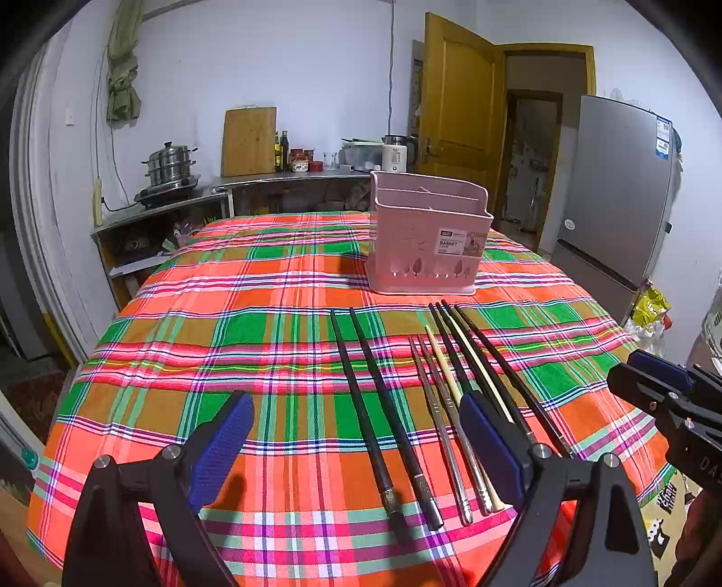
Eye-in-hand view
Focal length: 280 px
Which sits in front relative to the camera, the steel counter at pixel column 325, row 174 or the pink utensil basket at pixel column 426, row 235?
Options: the pink utensil basket | the steel counter
the pink utensil basket
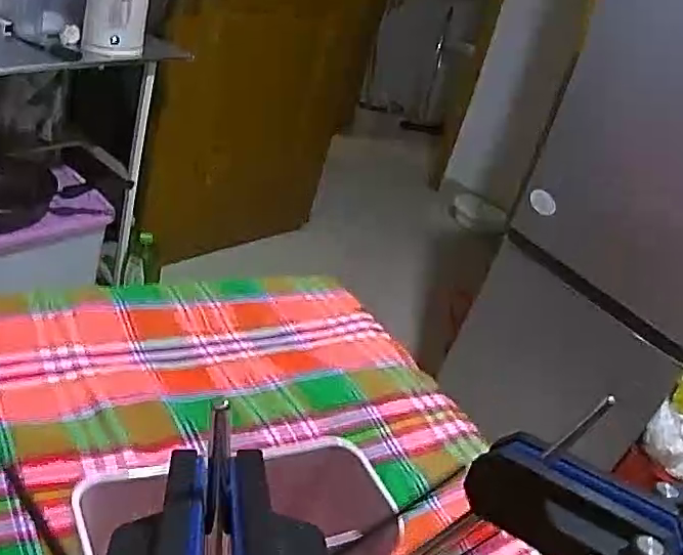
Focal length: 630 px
Which sits in front relative to the camera, the white rectangular tray at pixel column 364, row 476 or the grey fridge at pixel column 658, row 163?
Options: the grey fridge | the white rectangular tray
the white rectangular tray
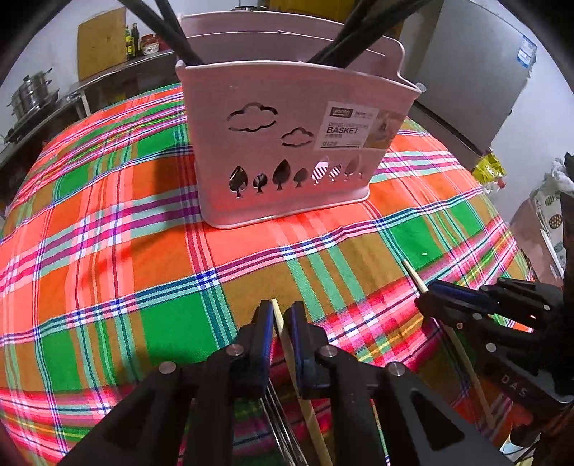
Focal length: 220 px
Which sits in front relative to the camera, pixel column 125, row 119 or pixel column 270, row 112?
Options: pixel column 125, row 119 | pixel column 270, row 112
pixel column 270, row 112
